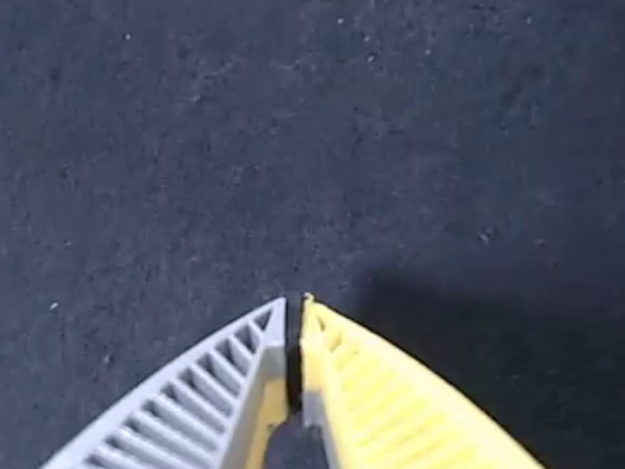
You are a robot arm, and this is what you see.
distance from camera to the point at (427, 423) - 97 mm.
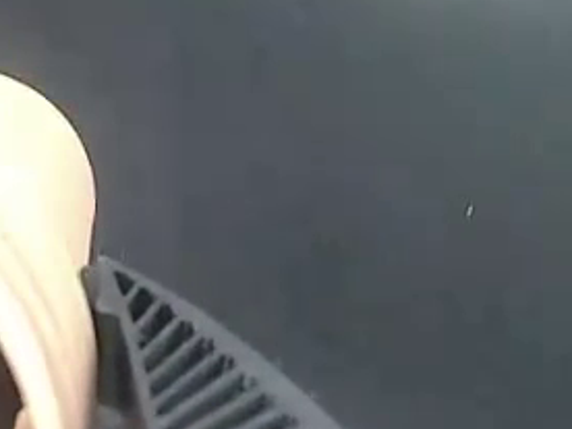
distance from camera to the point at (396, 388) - 409 mm.
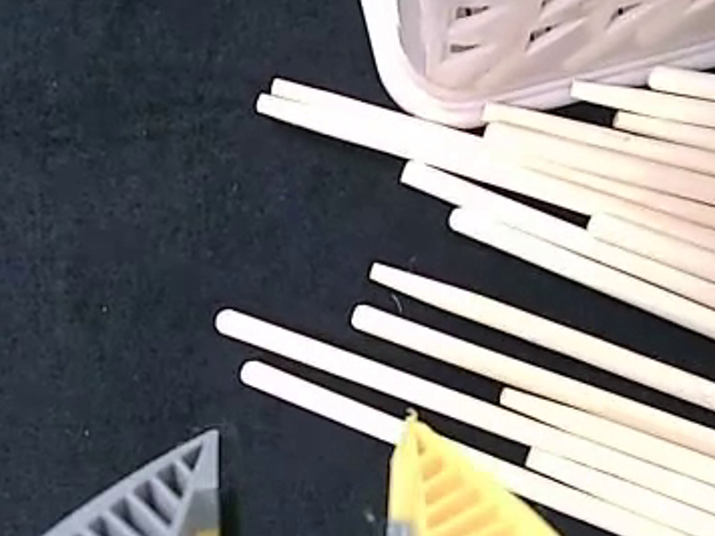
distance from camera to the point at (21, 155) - 215 mm.
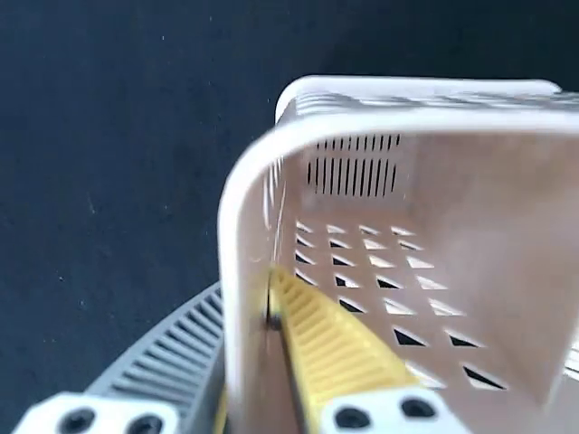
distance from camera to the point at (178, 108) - 206 mm.
